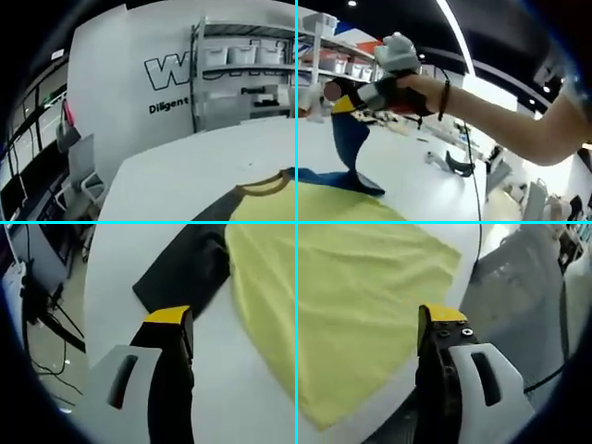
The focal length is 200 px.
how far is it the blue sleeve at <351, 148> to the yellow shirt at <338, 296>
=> Just about 26.7 centimetres.
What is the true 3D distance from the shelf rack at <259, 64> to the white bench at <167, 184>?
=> Just about 203.5 centimetres.
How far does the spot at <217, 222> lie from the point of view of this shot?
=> It's about 31.4 centimetres away.
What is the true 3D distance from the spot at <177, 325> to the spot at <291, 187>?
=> 38.1 centimetres or so.
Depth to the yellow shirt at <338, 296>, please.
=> Maybe 23.5 centimetres.
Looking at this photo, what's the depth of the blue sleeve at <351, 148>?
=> It's roughly 34.9 centimetres from the lens.
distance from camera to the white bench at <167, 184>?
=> It's about 43.9 centimetres away.
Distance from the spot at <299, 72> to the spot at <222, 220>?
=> About 323.8 centimetres apart.
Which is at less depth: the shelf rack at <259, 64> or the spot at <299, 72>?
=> Should be the shelf rack at <259, 64>.
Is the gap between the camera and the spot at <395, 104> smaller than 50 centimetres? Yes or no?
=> yes
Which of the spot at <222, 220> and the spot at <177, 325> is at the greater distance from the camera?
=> The spot at <222, 220> is deeper.
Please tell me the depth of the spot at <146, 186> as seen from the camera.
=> Depth: 43.4 centimetres.
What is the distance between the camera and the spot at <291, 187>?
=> 42.9 centimetres, roughly.
